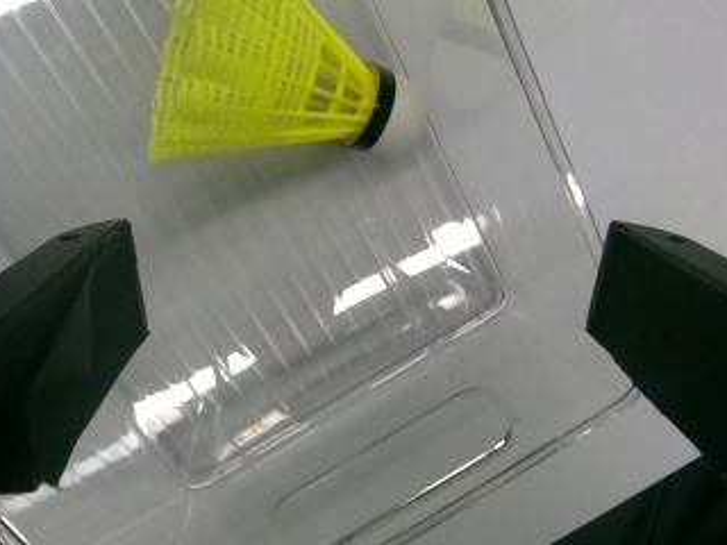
Question: Estimate the true distance between the spot at (632,446) and the spot at (296,171).
A) 205 mm
B) 679 mm
C) 373 mm
D) 113 mm
Answer: A)

Question: Estimate the true distance between the spot at (232,280) and the yellow shuttlecock located at (273,78).
A) 146 mm
B) 257 mm
C) 83 mm
Answer: C)

Question: Estimate the true distance between the spot at (485,407) and the spot at (169,303).
A) 139 mm
B) 400 mm
C) 236 mm
Answer: A)

